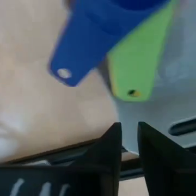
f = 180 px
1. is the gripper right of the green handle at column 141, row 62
nope
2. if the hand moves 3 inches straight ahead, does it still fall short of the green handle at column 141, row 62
nope
